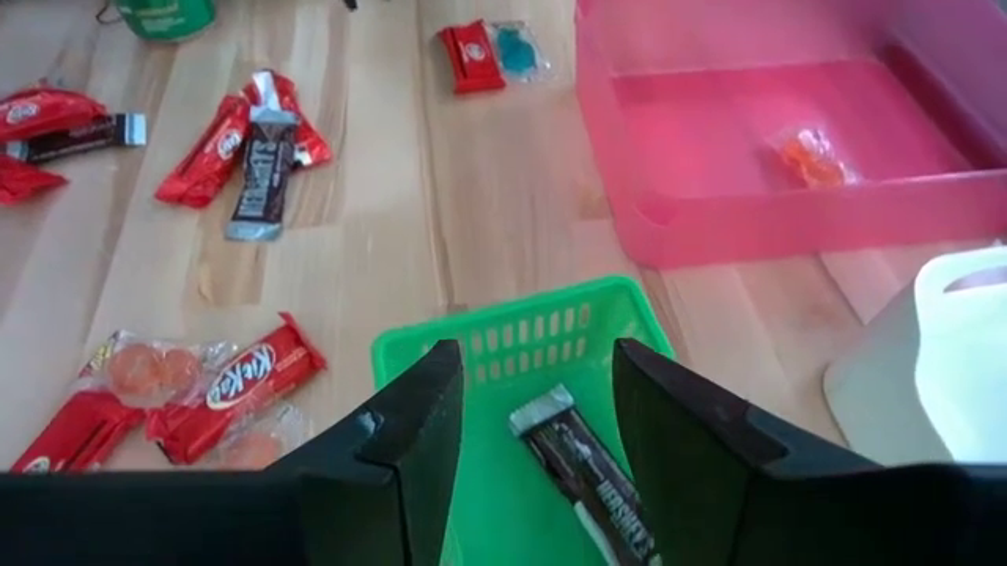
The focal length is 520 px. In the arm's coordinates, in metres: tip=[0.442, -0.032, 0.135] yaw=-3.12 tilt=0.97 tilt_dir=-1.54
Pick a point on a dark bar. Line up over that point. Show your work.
Dark bar: pixel (581, 469)
Spot straight below the gripper: (533, 505)
Error right in the image ≈ 0.020 m
Error up in the image ≈ 0.013 m
Image right, in the arm's axes = (cos(yaw), sin(yaw)) = (cos(-3.12), sin(-3.12)) = (-1.000, -0.022)
Image up, in the arm's axes = (-sin(yaw), cos(yaw)) = (0.022, -1.000)
Move = error right · image right + error up · image up = 0.020 · (-1.000, -0.022) + 0.013 · (0.022, -1.000) = (-0.020, -0.013) m
Target = tip + move = (0.442, -0.032) + (-0.020, -0.013) = (0.422, -0.045) m
Length of the move = √((-0.020)² + (-0.013)²) = 0.024 m
Lined up to begin with (within 0.02 m)? 0.024 ≥ 0.02, so no
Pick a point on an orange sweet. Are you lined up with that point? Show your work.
Orange sweet: pixel (806, 153)
Spot straight below the gripper: (533, 505)
Error right in the image ≈ 0.177 m
Error up in the image ≈ 0.200 m
Image right, in the arm's axes = (cos(yaw), sin(yaw)) = (cos(-3.12), sin(-3.12)) = (-1.000, -0.022)
Image up, in the arm's axes = (-sin(yaw), cos(yaw)) = (0.022, -1.000)
Move = error right · image right + error up · image up = 0.177 · (-1.000, -0.022) + 0.200 · (0.022, -1.000) = (-0.173, -0.204) m
Target = tip + move = (0.442, -0.032) + (-0.173, -0.204) = (0.269, -0.236) m
Length of the move = √((-0.173)² + (-0.204)²) = 0.267 m
Lined up (within 0.02 m)? 0.267 ≥ 0.02, so no
